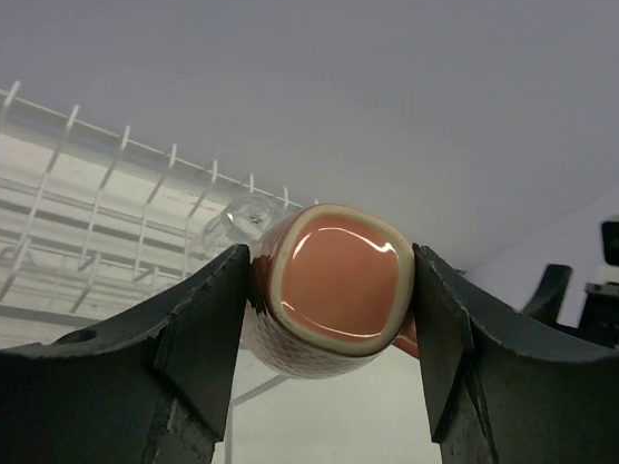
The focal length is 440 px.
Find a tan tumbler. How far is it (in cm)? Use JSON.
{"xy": [334, 268], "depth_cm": 13.0}
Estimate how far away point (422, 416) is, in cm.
74.2
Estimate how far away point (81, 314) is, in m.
0.490
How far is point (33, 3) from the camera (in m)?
0.466
